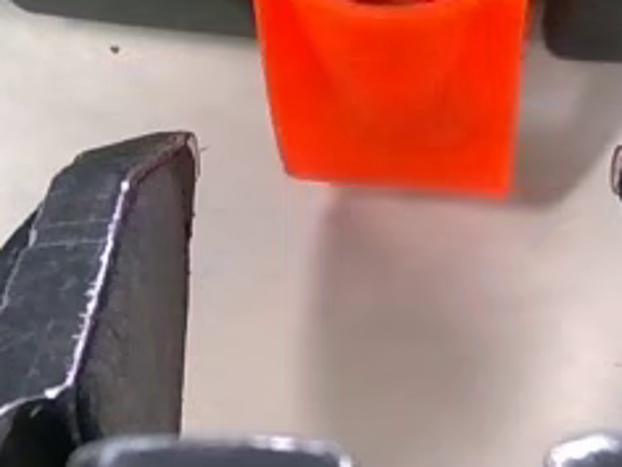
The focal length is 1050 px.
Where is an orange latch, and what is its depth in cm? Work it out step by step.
Location: (388, 51)
Edges: (258, 22), (521, 36)
Size in the image = sqrt((521 - 258)^2 + (36 - 22)^2) = 263 px
Actual size: about 2.5 cm
Distance = focal length * actual size / size in the image = 1050 * 2.5 / 263 = 10.0 cm
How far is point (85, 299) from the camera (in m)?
0.07
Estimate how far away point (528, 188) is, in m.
0.13
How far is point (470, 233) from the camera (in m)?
0.12
